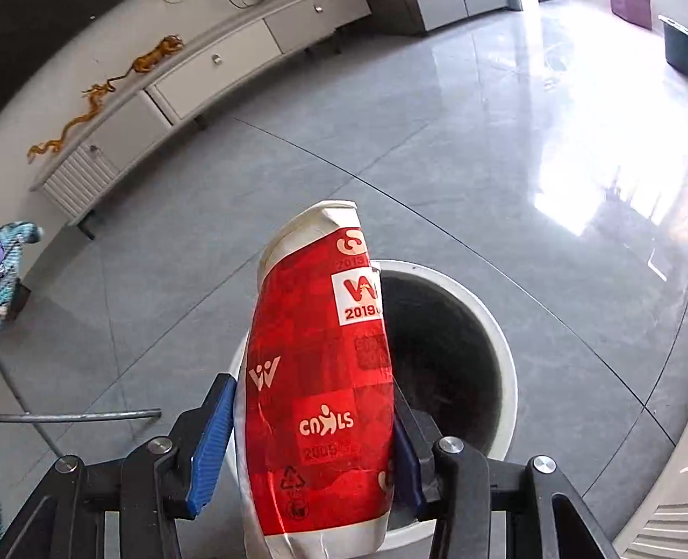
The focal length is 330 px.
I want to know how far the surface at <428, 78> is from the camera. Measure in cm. 101.9cm
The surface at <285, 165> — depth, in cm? 92.6cm
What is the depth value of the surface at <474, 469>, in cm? 6.6cm
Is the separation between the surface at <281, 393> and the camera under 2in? No
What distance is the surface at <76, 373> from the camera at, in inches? 28.9in
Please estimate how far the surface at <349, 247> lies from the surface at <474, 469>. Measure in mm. 83mm
